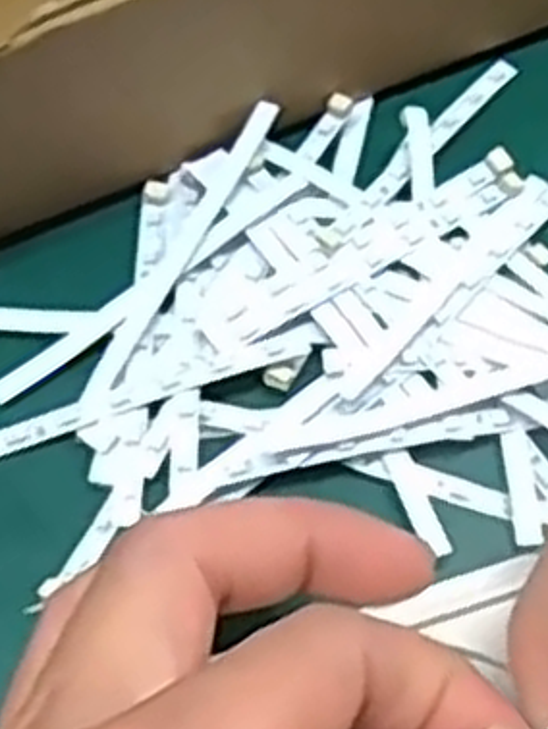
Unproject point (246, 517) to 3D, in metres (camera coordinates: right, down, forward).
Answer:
(-0.005, 0.026, 0.223)

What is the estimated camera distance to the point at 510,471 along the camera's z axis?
0.29 m

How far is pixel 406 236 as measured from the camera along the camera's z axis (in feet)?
1.01

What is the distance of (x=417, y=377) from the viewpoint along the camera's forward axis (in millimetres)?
293

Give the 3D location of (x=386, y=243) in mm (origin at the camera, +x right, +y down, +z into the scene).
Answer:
(27, -29, 306)

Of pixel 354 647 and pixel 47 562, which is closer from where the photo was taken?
pixel 354 647

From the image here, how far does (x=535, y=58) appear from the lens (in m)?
0.34

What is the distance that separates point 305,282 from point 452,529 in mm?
66

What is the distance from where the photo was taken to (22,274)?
308 millimetres

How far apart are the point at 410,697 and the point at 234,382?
106mm

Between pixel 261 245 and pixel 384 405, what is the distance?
0.05 m

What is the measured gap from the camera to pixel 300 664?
0.629 ft

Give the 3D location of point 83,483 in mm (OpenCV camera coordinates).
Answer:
(-42, 26, 284)

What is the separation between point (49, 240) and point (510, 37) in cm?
13.8

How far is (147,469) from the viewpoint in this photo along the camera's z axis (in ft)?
0.93

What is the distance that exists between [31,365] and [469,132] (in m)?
0.13

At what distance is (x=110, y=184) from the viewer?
313 millimetres

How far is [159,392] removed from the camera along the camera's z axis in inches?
11.36

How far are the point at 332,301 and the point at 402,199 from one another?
3.4 centimetres
